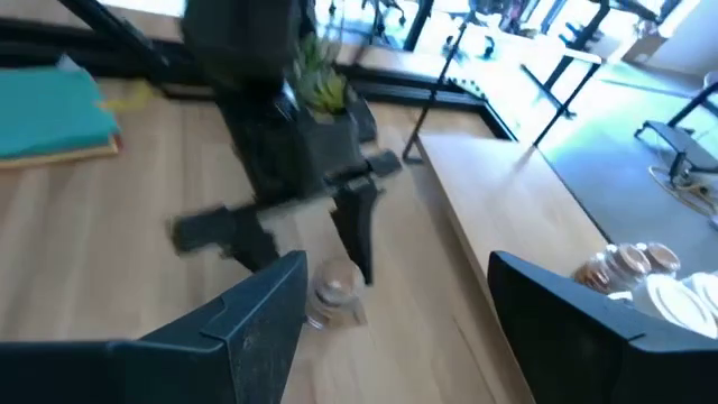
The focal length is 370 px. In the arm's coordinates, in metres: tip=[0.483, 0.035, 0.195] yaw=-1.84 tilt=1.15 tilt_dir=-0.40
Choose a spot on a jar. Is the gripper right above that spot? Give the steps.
Jar: at (334, 288)
Going straight down, the gripper lands: below the image
Gap right in the image ≈ 0.009 m
Gap up in the image ≈ 0.084 m
Image right, in the arm's axes = (cos(yaw), sin(yaw)) = (cos(-1.84), sin(-1.84)) = (-0.266, -0.964)
Image up, in the arm's axes = (-sin(yaw), cos(yaw)) = (0.964, -0.266)
Move = gap right × image right + gap up × image up = 0.009 × (-0.266, -0.964) + 0.084 × (0.964, -0.266) = (0.079, -0.031) m
Target = tip + move = (0.483, 0.035) + (0.079, -0.031) = (0.562, 0.004) m
Distance to move = √(0.079² + (-0.031)²) = 0.085 m
Lined up (within 0.02 m)? 0.085 ≥ 0.02, so no
